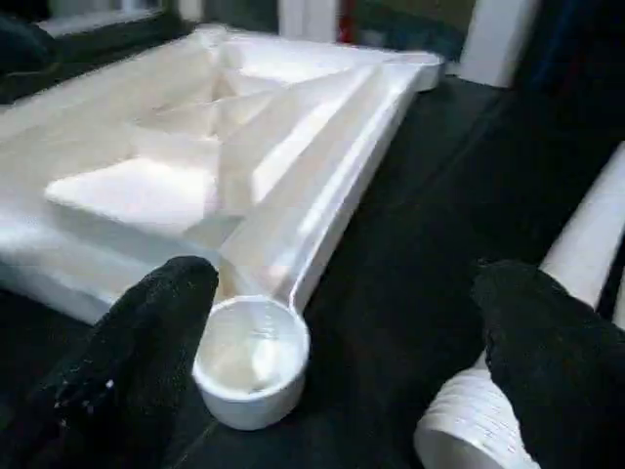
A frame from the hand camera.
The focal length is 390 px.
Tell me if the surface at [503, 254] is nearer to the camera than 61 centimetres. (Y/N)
Y
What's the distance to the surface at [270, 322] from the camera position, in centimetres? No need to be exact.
22 centimetres, roughly.
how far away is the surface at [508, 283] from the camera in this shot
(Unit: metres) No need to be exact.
The depth is 0.08 metres.
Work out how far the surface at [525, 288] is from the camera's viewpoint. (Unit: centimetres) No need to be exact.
8 centimetres or so.
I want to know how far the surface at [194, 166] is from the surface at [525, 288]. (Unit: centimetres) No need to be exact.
My estimate is 37 centimetres.
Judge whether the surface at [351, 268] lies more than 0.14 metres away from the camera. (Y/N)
Y
